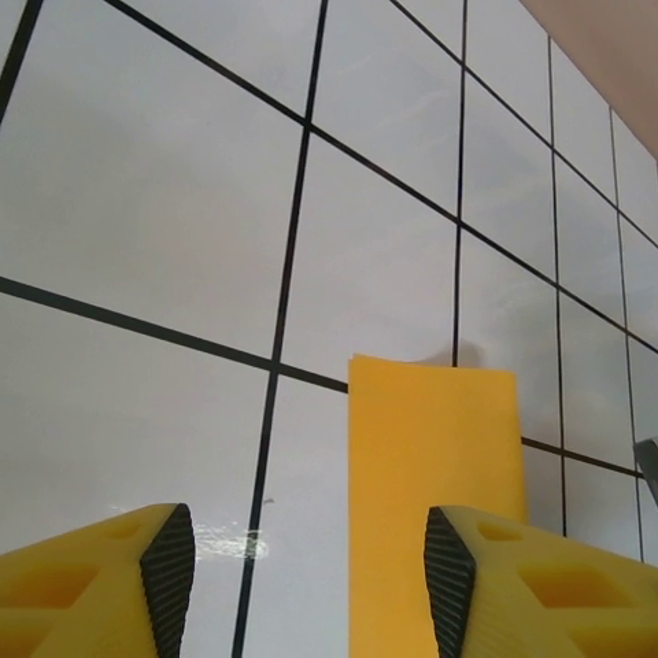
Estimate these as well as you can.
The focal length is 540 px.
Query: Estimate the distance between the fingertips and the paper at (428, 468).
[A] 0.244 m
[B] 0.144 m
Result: [B]
